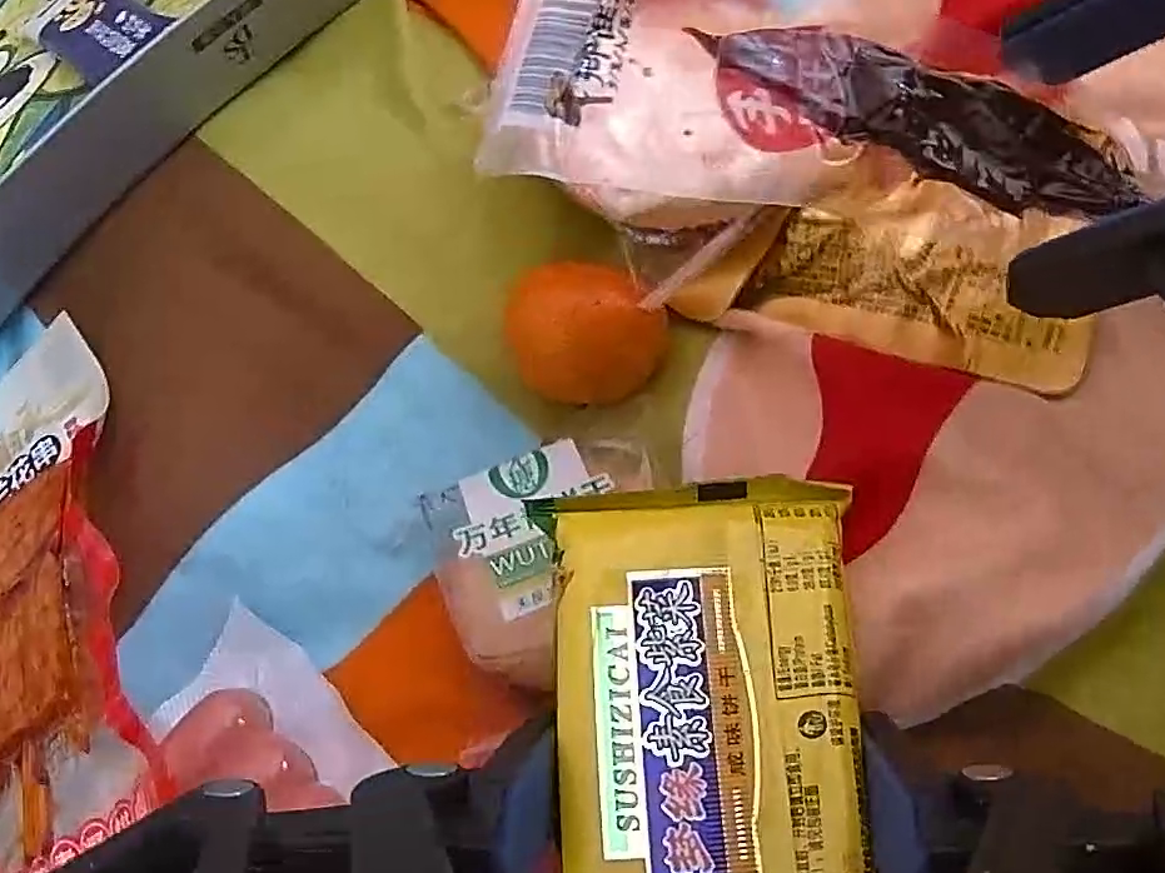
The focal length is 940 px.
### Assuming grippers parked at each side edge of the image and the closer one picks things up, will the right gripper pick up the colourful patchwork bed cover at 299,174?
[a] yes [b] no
b

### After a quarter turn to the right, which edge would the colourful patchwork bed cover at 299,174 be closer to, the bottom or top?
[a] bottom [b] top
b

